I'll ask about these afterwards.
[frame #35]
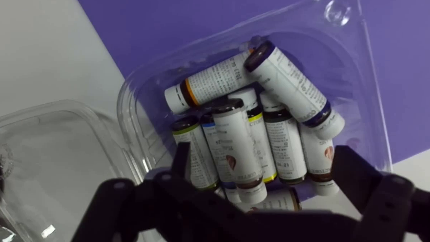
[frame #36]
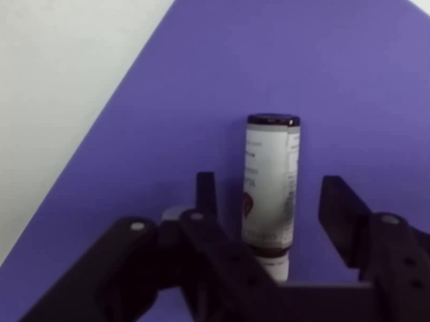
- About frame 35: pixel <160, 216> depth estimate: 4.6 in
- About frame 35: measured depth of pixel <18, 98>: 9.0 in
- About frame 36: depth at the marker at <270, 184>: 7.1 in
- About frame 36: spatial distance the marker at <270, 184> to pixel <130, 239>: 3.4 in
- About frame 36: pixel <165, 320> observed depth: 8.4 in
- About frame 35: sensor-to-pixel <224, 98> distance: 8.2 in
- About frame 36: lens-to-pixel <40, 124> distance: 7.6 in
